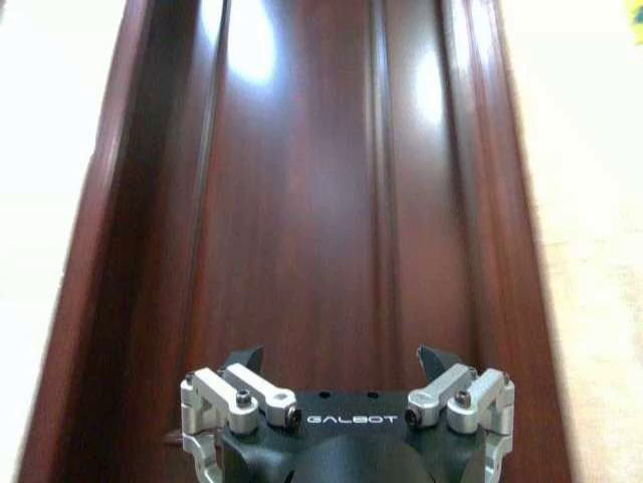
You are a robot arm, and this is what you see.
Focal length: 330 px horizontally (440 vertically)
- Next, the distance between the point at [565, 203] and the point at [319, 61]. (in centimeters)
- about 32.9 centimeters
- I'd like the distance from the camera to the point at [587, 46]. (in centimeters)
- about 35.6 centimeters
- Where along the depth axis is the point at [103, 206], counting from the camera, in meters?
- about 0.372 meters
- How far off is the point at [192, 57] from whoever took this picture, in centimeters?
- about 50.5 centimeters
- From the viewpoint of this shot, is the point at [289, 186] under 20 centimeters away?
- no
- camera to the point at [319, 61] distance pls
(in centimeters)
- about 46.6 centimeters
